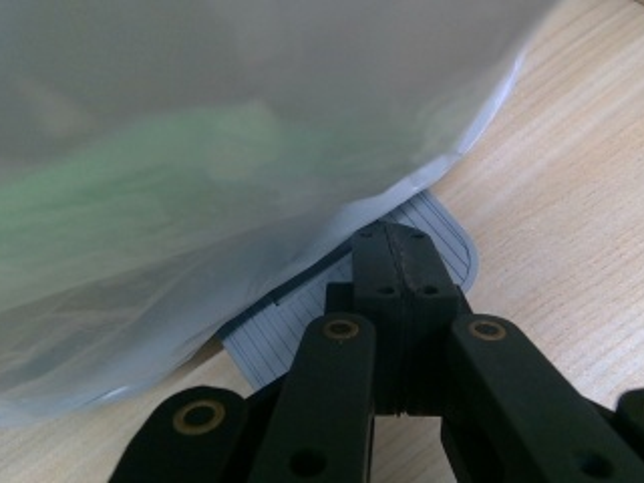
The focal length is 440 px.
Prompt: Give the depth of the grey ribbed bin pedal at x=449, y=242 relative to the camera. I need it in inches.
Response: 4.9 in

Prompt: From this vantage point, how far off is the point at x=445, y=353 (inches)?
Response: 3.1 in

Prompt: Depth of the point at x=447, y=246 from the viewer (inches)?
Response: 4.9 in

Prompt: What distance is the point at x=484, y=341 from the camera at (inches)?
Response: 2.6 in

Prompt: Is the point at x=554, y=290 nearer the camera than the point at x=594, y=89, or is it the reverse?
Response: The point at x=554, y=290

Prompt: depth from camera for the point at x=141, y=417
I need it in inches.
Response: 4.8 in

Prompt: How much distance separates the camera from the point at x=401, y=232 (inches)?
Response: 4.3 in

